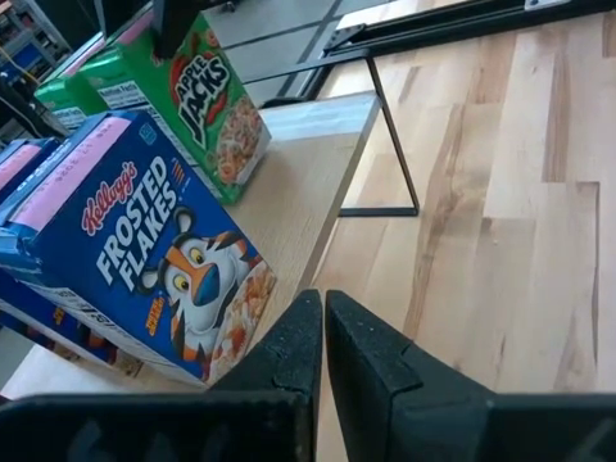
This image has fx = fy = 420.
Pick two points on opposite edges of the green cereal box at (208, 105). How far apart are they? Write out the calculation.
Physical size ≈ 13.1 cm
Edge pixels: (119, 31), (264, 152)
Size in the image = √((264 - 119)² + (152 - 31)²) = 189 px
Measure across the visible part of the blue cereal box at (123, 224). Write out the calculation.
Physical size ≈ 12.4 cm
Edge pixels: (40, 169), (260, 314)
Size in the image = √((260 - 40)² + (314 - 169)²) = 263 px
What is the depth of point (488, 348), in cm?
30.8
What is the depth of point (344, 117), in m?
0.315
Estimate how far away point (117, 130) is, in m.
0.155
